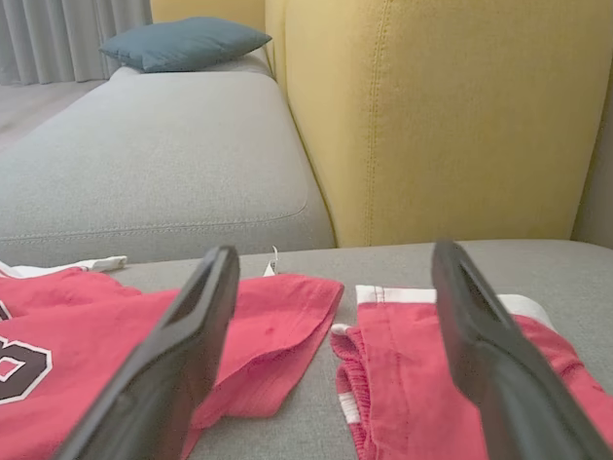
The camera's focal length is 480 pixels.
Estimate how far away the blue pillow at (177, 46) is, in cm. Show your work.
Physical span: about 53.1 cm
Edges: (111, 57), (262, 32)
Apparent span = sqrt((262 - 111)^2 + (57 - 32)^2) = 153 px
Distance from the camera = focal length * physical span / apparent span = 480 * 53.1 / 153 = 166.6 cm
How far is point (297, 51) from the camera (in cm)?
111.9
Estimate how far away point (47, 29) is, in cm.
325.9
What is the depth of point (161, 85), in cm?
127.4
